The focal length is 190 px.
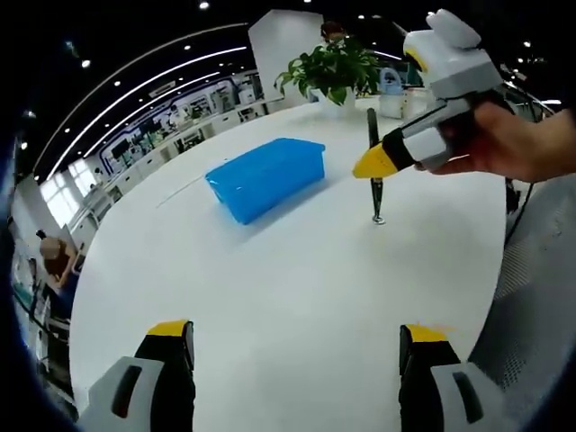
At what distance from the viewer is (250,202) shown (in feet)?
0.761

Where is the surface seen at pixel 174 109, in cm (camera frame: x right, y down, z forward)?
(-312.7, -308.2, 325.2)

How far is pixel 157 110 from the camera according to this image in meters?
2.994

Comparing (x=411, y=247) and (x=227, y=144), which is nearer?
(x=411, y=247)

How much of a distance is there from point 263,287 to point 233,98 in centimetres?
335.1

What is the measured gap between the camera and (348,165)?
0.313 m

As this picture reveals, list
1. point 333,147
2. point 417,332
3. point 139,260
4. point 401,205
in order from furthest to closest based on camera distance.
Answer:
point 333,147 > point 139,260 > point 401,205 > point 417,332

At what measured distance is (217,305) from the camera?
0.169 metres

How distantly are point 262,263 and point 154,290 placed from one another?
166 mm

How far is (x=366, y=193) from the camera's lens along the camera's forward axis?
0.248m

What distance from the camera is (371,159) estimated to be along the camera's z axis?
147 millimetres

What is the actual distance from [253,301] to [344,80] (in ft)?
2.178

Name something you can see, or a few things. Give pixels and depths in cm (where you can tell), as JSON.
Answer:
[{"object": "tweezers", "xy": [375, 184], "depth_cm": 17.7}, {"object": "potted plant", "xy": [333, 67]}, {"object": "container", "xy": [265, 175], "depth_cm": 22.8}]

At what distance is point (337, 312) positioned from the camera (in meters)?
0.143

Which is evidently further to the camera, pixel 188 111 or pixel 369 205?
pixel 188 111

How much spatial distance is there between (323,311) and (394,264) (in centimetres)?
8.1

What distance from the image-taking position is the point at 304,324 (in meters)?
0.142

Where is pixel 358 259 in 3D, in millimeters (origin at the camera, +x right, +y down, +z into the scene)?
(58, 27, 176)
